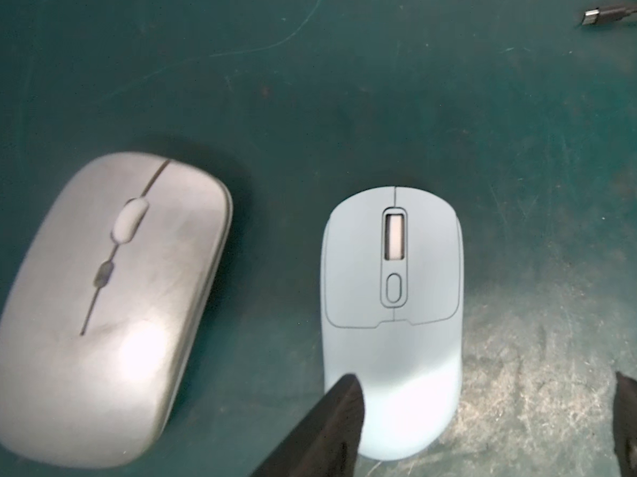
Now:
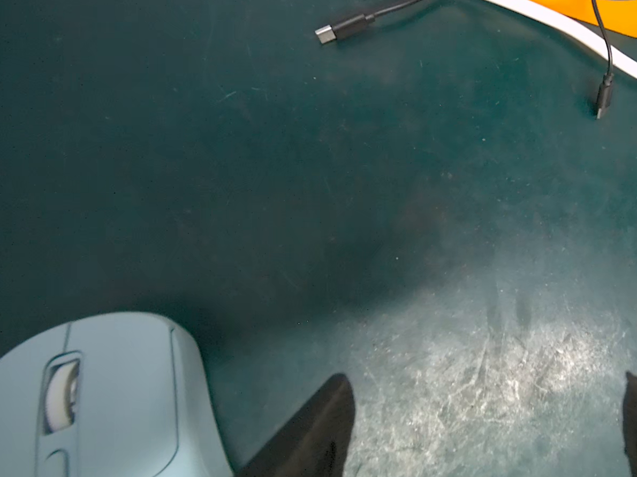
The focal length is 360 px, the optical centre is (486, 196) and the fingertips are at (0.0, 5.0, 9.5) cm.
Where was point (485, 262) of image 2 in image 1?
out of view
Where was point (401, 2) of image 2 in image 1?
out of view
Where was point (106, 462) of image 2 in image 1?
[421, 294]
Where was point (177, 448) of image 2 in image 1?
[457, 305]
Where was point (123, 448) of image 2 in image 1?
[431, 289]
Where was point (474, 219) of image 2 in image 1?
out of view
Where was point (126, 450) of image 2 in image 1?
[432, 291]
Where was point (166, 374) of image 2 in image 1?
[453, 246]
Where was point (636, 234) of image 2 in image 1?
out of view
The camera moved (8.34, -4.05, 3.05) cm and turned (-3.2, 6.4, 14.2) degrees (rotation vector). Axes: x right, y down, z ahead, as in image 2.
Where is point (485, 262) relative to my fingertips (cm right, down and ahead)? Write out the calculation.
Same point in image 1: out of view, so can't triangulate
Depth by eye ≈ 18.3 cm
Right of the camera ≈ 0.0 cm
Down from the camera ≈ 3.2 cm
Offset = (right, down, depth) - fingertips = (0.0, 3.2, 18.3) - (0.0, 5.0, 9.5) = (0.0, -1.8, 8.8) cm
Between the fingers? no
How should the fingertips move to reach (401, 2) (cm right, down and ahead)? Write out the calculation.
Same point in image 1: out of view, so can't triangulate
Depth by eye ≈ 17.5 cm
Right of the camera ≈ -4.1 cm
Down from the camera ≈ -8.9 cm
Offset = (right, down, depth) - fingertips = (-4.1, -8.9, 17.5) - (0.0, 5.0, 9.5) = (-4.1, -13.9, 8.0) cm
Between the fingers? no
